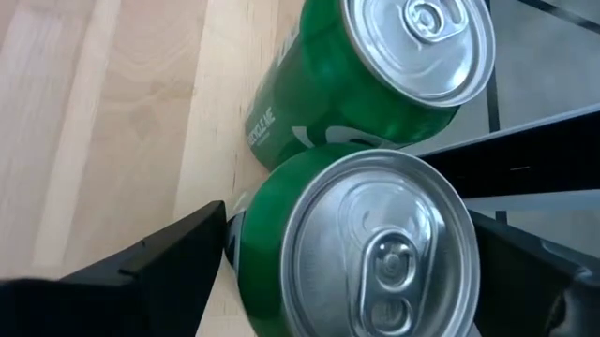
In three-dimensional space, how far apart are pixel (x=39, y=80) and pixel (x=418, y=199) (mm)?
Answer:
About 190 mm
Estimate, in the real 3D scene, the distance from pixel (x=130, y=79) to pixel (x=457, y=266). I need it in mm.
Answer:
About 181 mm
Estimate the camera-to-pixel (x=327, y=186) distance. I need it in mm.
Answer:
About 74 mm
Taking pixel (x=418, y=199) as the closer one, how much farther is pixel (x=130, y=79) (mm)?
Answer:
About 93 mm
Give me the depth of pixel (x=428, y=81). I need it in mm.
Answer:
About 86 mm
